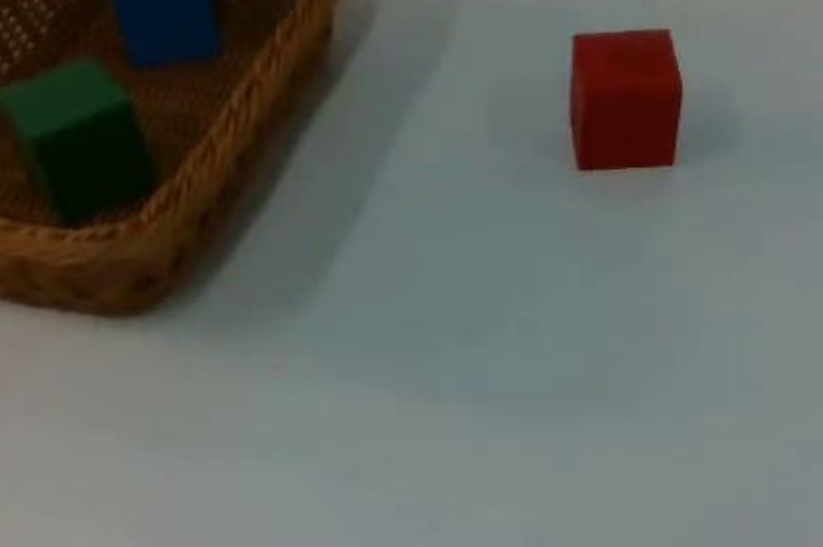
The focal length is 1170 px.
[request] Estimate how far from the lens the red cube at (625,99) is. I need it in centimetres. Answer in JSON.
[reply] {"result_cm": 57.1}
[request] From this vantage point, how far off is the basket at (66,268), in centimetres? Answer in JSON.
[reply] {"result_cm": 49.0}
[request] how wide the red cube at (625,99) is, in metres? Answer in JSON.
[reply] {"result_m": 0.054}
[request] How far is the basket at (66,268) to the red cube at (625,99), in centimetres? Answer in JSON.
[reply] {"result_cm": 27.1}
